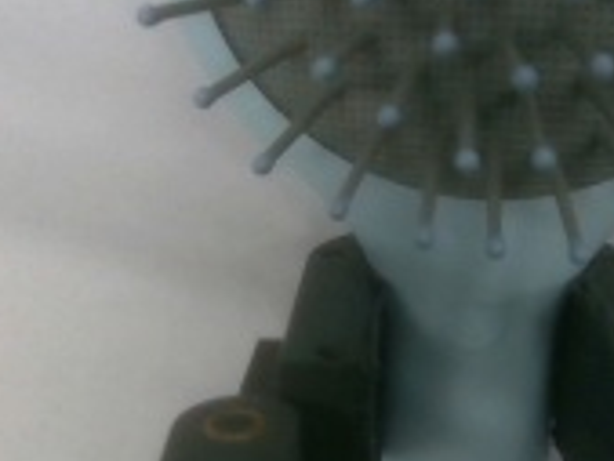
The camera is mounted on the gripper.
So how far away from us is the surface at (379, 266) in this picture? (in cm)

8.5 cm.

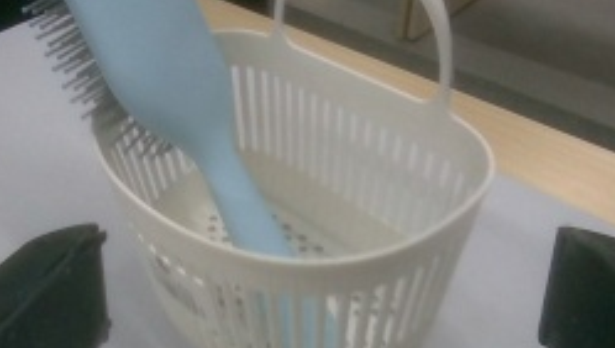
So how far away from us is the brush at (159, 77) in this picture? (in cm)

20.2 cm.

